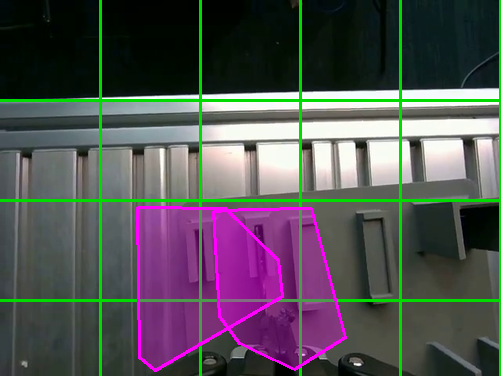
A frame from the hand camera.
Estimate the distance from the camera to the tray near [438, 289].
~209mm
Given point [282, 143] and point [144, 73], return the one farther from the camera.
Point [144, 73]
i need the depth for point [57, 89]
~1020mm
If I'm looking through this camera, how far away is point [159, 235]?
~211mm
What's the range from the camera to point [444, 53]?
~1093mm
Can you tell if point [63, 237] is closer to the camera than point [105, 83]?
Yes
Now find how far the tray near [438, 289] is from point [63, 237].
~257mm
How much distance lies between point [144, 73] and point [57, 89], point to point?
~292mm
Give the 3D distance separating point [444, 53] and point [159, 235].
~1274mm
